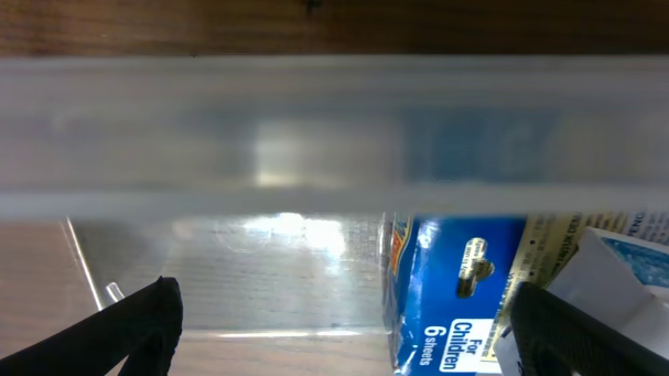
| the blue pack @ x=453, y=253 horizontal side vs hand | right |
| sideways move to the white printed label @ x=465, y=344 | right 41 millimeters |
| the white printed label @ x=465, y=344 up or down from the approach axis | down |
